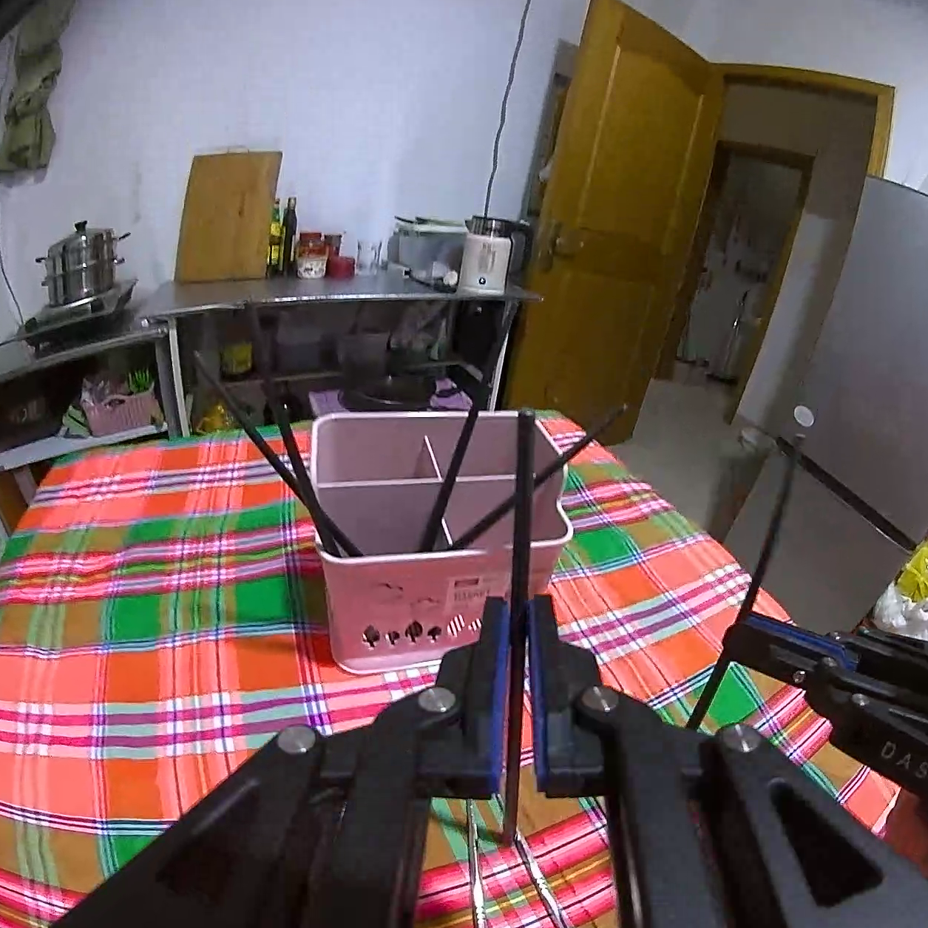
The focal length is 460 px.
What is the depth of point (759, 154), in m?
2.125
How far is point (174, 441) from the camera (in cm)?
44.1
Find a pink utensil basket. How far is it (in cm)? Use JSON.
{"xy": [400, 605], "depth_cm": 25.1}
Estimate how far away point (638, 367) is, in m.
2.008
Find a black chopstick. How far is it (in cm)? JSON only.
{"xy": [322, 519], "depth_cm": 21.6}
